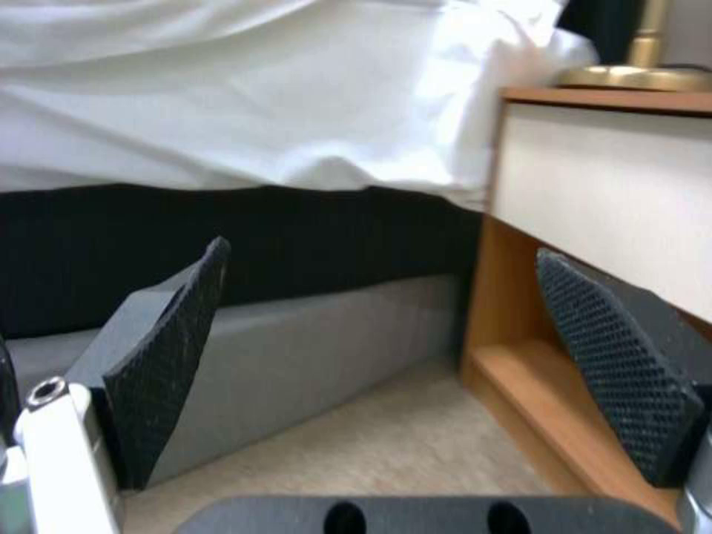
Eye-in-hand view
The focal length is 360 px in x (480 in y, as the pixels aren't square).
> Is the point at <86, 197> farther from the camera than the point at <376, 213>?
No
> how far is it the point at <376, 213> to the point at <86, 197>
In the real scene, the point at <376, 213> and the point at <86, 197> are separated by 36.3 cm, point to point.
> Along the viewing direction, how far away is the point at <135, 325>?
In camera coordinates, the point at <135, 325> has a depth of 8.5 cm.
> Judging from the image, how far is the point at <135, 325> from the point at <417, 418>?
A string stretched from the point at <135, 325> to the point at <417, 418> would measure 59.8 cm.
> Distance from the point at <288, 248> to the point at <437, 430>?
The point at <437, 430> and the point at <288, 248> sit about 33.9 cm from each other.
